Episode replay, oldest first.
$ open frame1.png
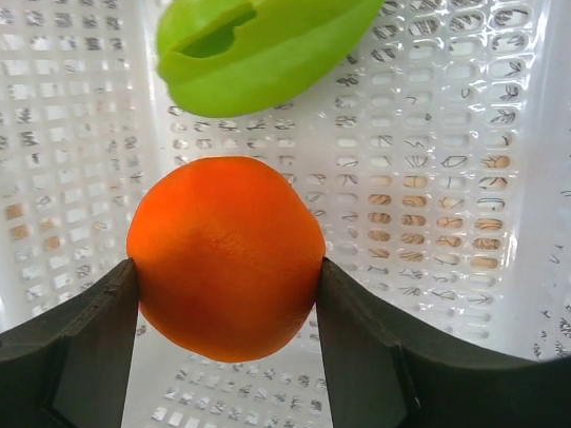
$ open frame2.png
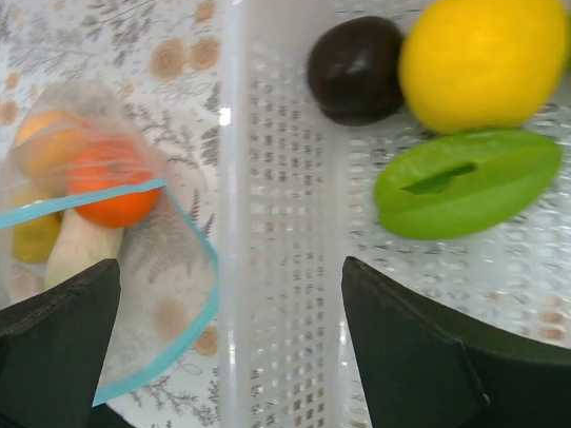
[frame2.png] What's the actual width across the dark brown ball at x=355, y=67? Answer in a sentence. The breadth of the dark brown ball at x=355, y=67 is about 2.1 in.
